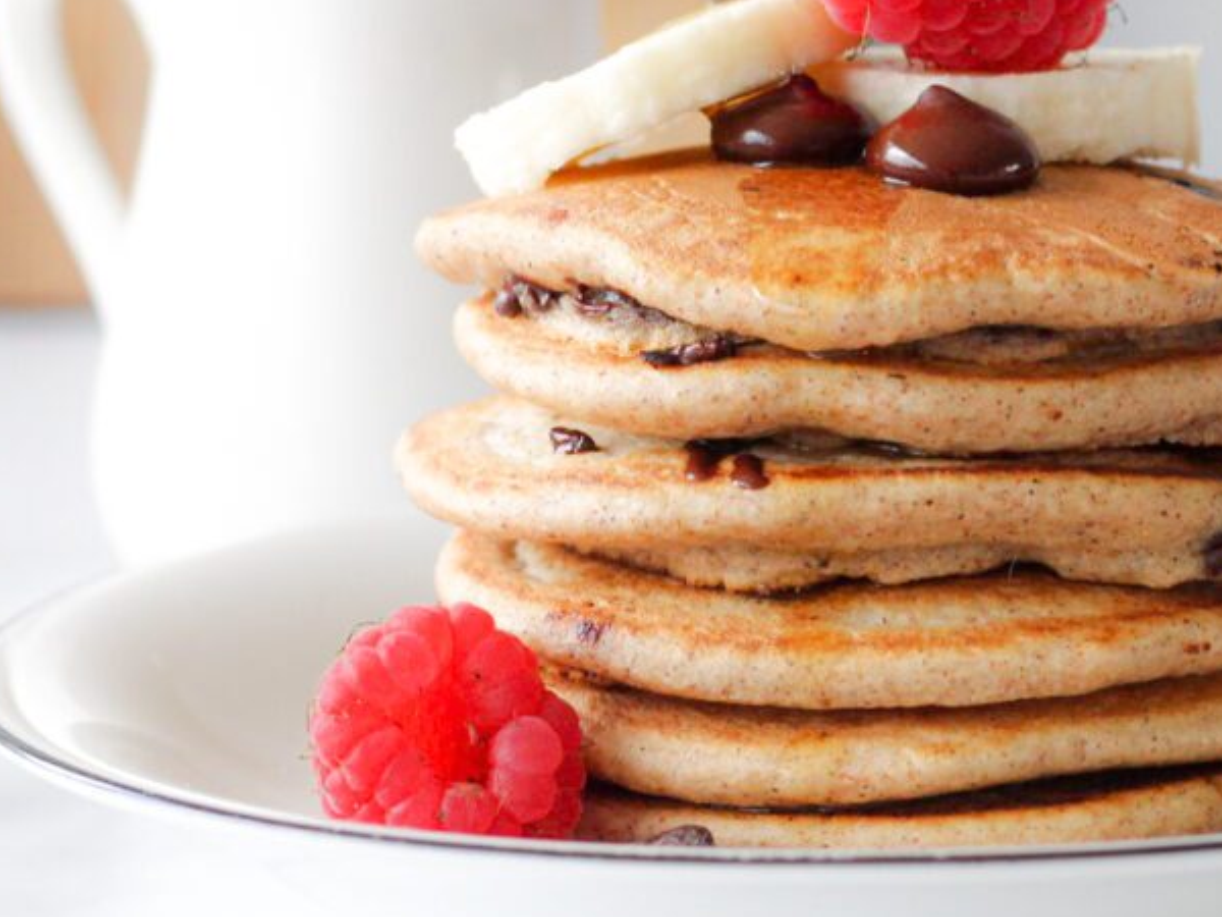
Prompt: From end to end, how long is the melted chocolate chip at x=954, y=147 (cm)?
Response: ~1.4 cm

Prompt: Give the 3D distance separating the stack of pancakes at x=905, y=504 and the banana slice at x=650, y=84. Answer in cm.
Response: ~4.7 cm

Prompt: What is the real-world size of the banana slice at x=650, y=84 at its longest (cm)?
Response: ~3.2 cm

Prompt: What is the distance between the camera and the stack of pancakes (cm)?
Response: ~34.6 cm

